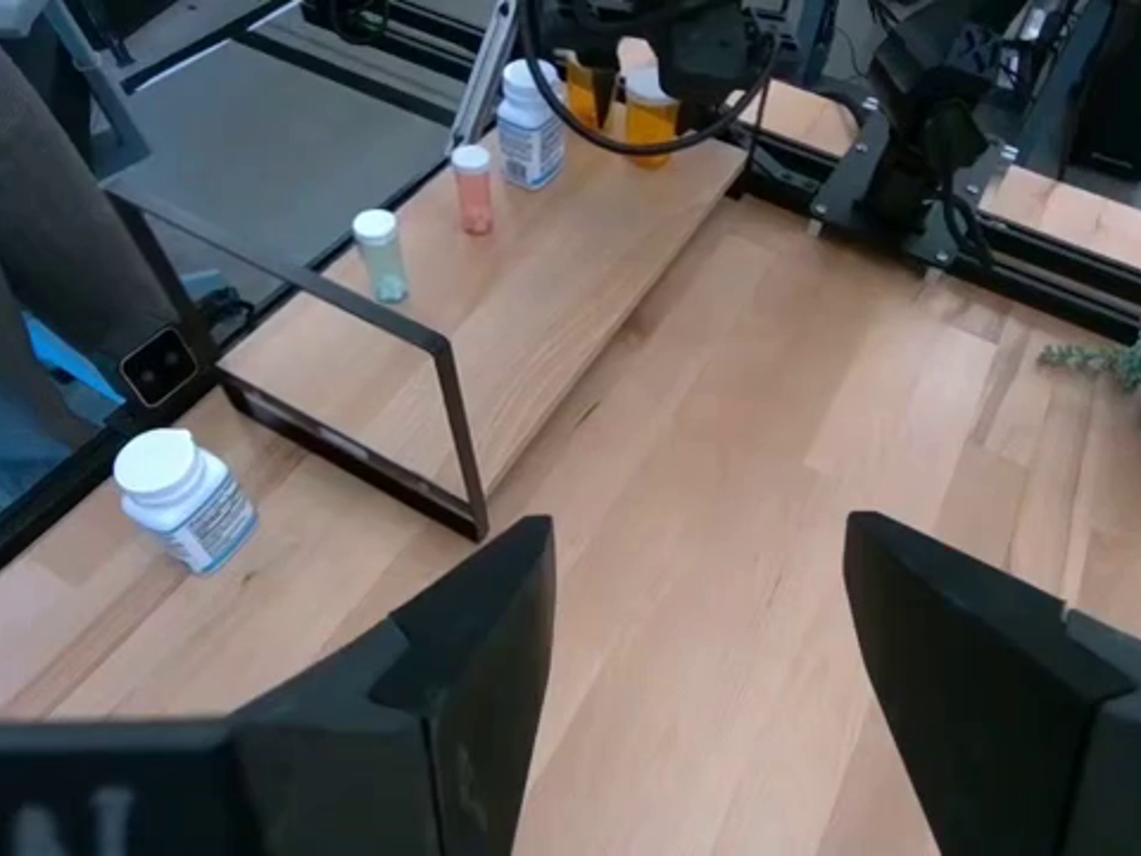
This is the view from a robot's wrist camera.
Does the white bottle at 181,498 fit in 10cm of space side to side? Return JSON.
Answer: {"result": true}
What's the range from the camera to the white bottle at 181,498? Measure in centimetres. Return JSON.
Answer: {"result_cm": 39.9}
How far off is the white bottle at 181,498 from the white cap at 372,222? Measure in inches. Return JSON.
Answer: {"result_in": 7.8}
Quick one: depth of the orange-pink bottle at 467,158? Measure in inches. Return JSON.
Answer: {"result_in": 20.8}
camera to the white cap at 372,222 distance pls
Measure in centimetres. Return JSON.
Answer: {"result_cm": 47.8}
